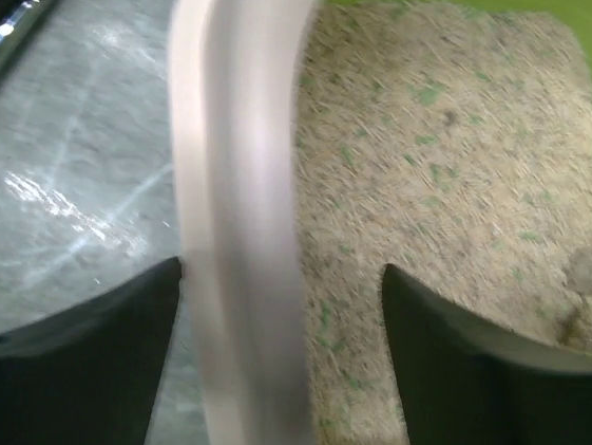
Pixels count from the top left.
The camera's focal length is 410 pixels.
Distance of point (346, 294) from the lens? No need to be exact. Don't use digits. Two hundred forty-four millimetres.
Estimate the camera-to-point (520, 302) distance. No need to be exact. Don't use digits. Two hundred sixty millimetres.
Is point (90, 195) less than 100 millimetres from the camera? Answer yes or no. No.
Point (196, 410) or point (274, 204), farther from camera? Point (196, 410).
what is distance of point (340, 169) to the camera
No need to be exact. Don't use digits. Two hundred thirty-five millimetres.
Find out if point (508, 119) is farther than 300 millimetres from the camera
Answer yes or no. No.
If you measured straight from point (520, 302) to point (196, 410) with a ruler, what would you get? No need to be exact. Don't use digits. Two hundred fourteen millimetres.
